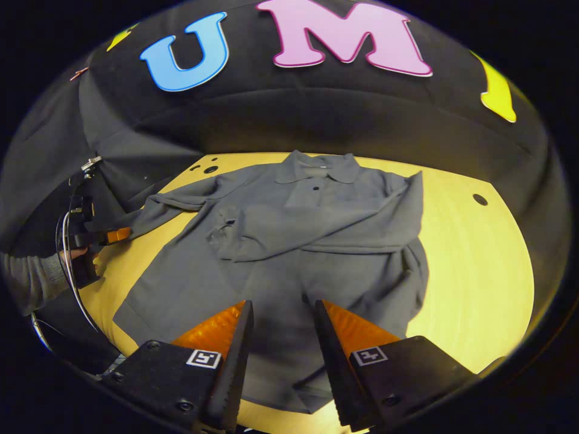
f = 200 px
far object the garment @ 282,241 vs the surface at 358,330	the garment @ 282,241
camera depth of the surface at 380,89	12.1 inches
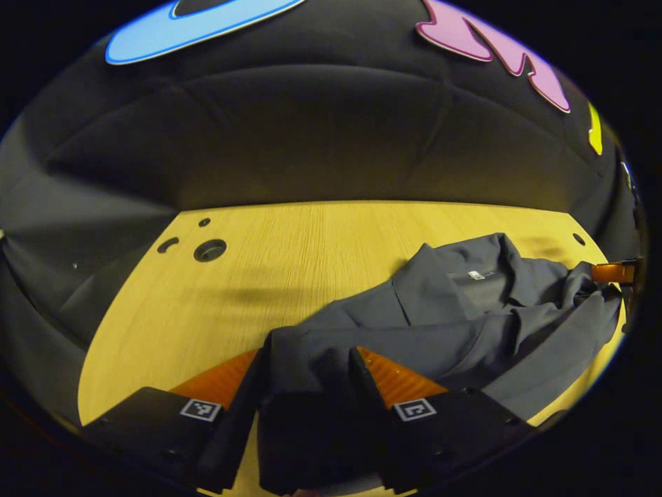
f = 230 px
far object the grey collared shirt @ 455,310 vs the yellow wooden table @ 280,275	the yellow wooden table
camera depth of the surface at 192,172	11.3 inches
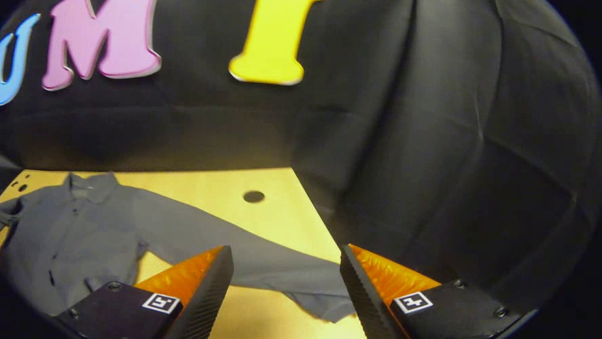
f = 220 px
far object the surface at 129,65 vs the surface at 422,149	the surface at 422,149
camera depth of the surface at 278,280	12.4 inches
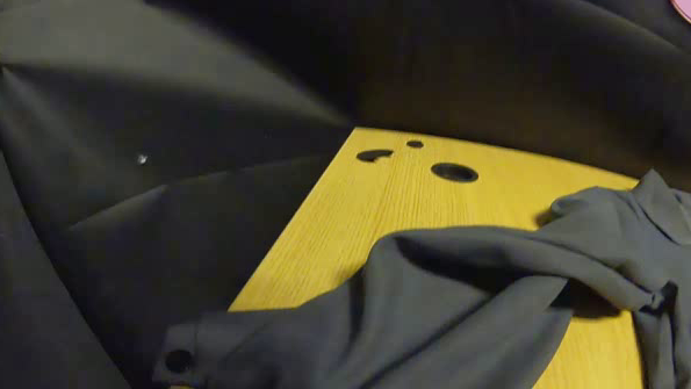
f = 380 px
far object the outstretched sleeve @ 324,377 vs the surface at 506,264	the surface at 506,264
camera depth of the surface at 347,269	10.1 inches
